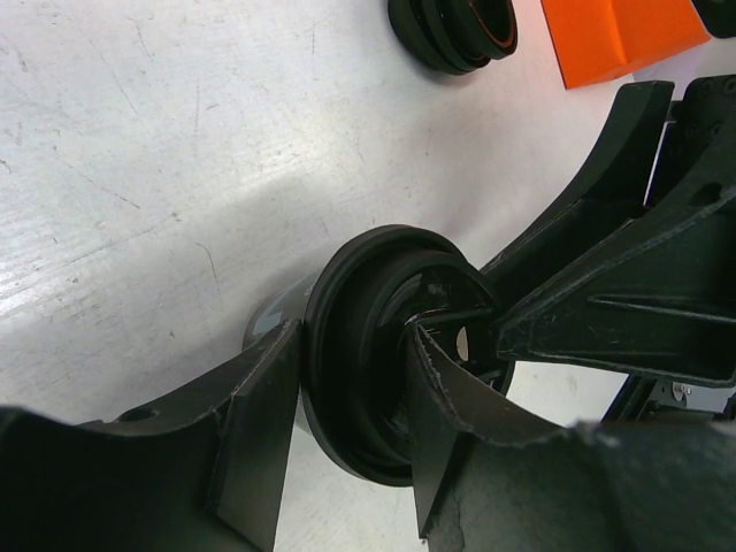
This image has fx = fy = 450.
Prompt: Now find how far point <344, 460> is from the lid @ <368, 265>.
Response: The actual distance between the lid @ <368, 265> and point <344, 460> is close to 6.2 cm.

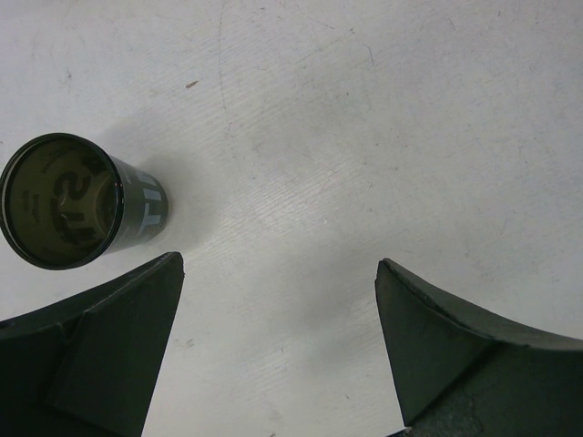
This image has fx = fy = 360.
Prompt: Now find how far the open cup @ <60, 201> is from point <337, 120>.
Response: The actual distance between point <337, 120> and the open cup @ <60, 201> is close to 23.0 cm.

